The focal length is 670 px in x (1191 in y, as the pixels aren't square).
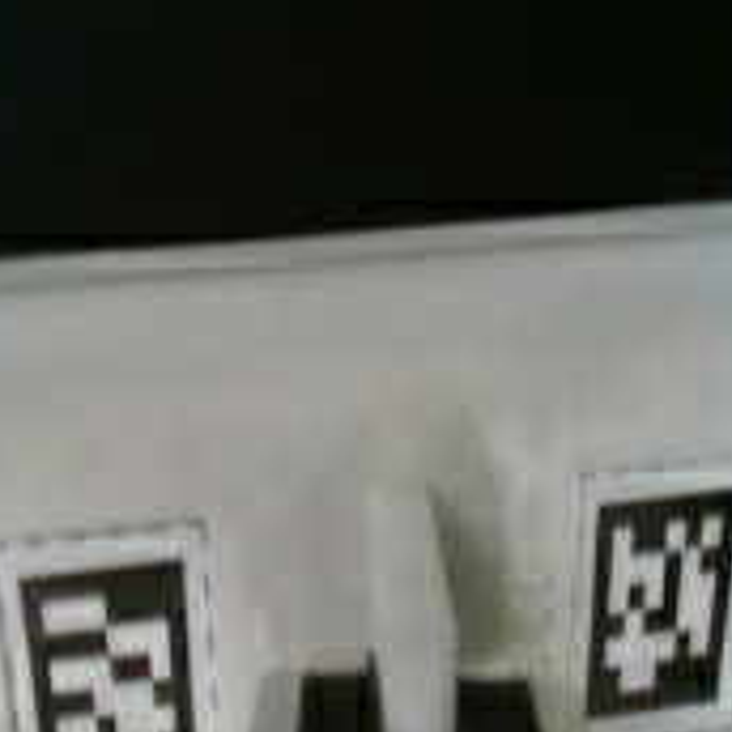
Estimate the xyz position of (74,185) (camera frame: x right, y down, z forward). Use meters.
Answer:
(-0.038, -0.013, 0.087)

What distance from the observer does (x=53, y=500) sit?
98 millimetres

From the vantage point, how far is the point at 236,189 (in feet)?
0.294

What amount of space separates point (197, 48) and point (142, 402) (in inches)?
1.20

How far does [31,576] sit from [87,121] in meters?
0.040

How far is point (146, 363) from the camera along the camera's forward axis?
3.82 inches

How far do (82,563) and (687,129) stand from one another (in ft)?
0.308

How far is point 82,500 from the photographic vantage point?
9.8 centimetres

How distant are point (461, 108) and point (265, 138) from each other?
26 millimetres

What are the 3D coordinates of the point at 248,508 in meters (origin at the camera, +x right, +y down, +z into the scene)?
(-0.018, 0.012, 0.102)

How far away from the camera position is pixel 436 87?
89 millimetres

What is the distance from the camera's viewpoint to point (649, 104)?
0.305ft

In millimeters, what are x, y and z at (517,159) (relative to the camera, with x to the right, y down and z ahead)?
(21, -16, 93)

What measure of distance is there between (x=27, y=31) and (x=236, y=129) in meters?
0.026

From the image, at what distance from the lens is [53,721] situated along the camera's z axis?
4.05 inches

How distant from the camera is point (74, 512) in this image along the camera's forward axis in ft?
0.323

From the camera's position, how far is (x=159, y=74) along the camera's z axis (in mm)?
85
